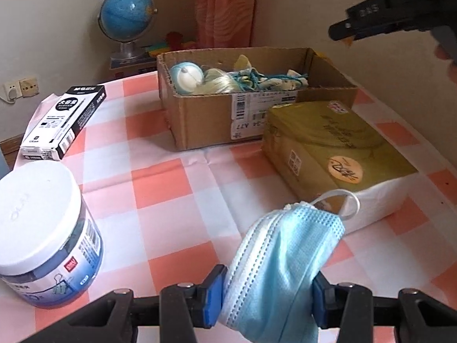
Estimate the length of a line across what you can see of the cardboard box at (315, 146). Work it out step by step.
Real size ≈ 15.9 cm
Endpoints: (270, 109), (395, 211)
Size in the image = sqrt((395 - 270)^2 + (211 - 109)^2) = 161 px
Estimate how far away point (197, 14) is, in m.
0.820
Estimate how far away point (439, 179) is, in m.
0.338
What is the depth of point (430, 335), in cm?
6.2
